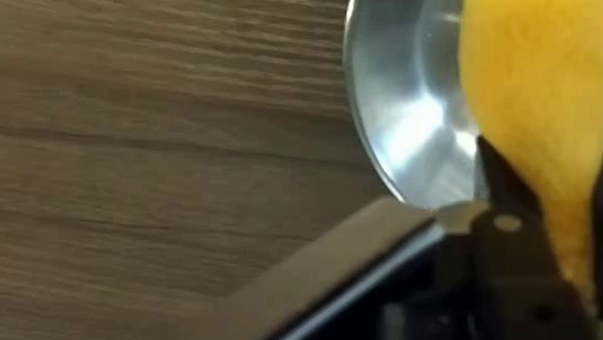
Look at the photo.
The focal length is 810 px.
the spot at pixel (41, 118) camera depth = 30.3 cm
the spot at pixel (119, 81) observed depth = 29.1 cm
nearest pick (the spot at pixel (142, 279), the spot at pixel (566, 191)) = The spot at pixel (566, 191)
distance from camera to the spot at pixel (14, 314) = 34.1 cm
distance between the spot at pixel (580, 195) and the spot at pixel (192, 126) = 17.7 cm
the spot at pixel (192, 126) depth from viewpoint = 29.3 cm
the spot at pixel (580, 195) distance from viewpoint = 14.1 cm
